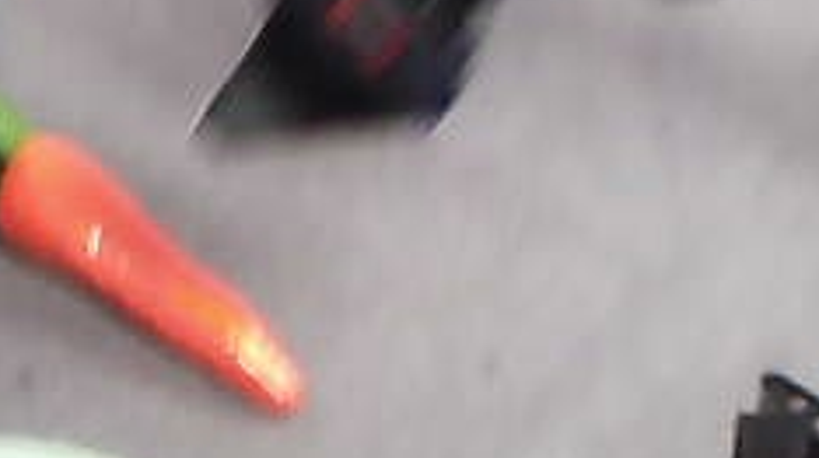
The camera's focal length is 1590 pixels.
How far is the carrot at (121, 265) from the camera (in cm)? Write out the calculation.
True span ~ 3.6 cm
Endpoints: (100, 299), (153, 217)
Apparent span = sqrt((153 - 100)**2 + (299 - 217)**2) = 98 px
Depth = focal length * true span / apparent span = 1590 * 3.6 / 98 = 58.4 cm
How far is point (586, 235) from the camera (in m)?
0.638
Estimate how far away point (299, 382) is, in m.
0.571
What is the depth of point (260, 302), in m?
0.600
